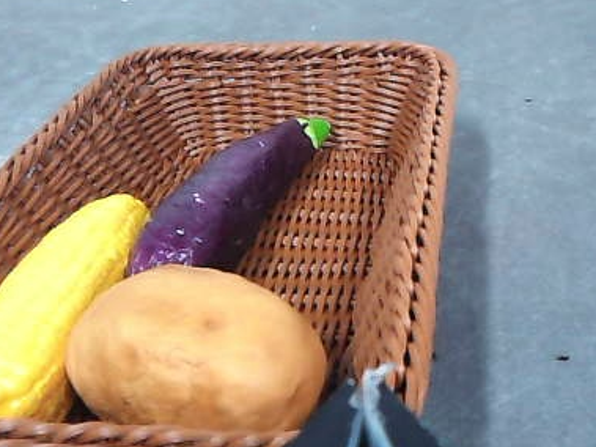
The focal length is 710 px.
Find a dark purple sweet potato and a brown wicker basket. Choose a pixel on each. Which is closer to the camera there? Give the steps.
Dark purple sweet potato: pixel (225, 195), depth: about 30.1 cm
Brown wicker basket: pixel (392, 134), depth: about 39.9 cm
Depths: 30.1 < 39.9
Closer to the camera: dark purple sweet potato
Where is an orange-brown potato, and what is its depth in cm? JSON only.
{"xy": [197, 348], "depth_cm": 20.7}
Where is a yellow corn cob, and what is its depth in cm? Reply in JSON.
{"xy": [33, 307], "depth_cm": 24.6}
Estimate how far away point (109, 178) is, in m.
0.358
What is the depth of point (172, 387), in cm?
20.5
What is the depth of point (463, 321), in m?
0.307
